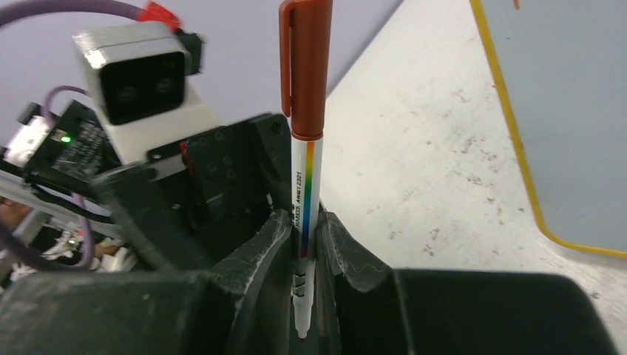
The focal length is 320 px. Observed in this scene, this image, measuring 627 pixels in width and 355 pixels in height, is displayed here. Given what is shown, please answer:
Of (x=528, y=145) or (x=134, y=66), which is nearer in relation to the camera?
(x=134, y=66)

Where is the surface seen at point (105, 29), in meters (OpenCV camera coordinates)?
(-0.091, -0.066, 0.141)

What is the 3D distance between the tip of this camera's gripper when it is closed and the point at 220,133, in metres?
0.072

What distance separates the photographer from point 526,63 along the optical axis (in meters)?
0.203

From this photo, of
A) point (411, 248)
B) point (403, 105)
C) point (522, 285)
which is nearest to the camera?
point (522, 285)

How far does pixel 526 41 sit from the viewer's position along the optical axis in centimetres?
19.6

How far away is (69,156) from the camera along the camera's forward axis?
0.649ft

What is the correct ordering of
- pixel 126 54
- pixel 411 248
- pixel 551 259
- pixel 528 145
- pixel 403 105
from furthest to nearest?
pixel 403 105
pixel 411 248
pixel 551 259
pixel 528 145
pixel 126 54

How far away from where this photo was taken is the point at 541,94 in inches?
8.18

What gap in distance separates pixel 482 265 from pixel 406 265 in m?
0.089

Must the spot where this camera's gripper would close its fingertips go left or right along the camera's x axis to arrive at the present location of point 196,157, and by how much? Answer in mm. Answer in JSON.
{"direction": "left", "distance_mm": 59}

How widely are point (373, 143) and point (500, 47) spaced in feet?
1.136

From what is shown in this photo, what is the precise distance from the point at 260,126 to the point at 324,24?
110 millimetres

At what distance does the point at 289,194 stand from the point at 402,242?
0.263 m

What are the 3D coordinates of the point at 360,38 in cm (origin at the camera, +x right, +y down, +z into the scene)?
(11.7, -32.9, 75.9)

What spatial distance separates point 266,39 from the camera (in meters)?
0.691

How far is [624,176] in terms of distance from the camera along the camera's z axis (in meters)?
0.203

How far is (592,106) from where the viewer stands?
0.193 meters

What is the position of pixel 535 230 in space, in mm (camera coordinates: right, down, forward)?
(214, 51, 302)

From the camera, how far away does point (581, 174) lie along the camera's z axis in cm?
22.0

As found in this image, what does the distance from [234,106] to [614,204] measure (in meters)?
0.665

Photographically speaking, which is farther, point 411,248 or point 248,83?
point 248,83

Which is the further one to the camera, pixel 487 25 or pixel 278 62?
pixel 278 62

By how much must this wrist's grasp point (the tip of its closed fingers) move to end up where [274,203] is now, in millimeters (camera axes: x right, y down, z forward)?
(-19, -2, 49)

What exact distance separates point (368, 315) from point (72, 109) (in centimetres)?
23.3

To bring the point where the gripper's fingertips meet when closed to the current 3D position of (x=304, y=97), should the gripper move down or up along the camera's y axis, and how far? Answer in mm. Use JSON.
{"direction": "up", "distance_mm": 41}

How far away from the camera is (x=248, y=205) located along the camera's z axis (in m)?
0.194
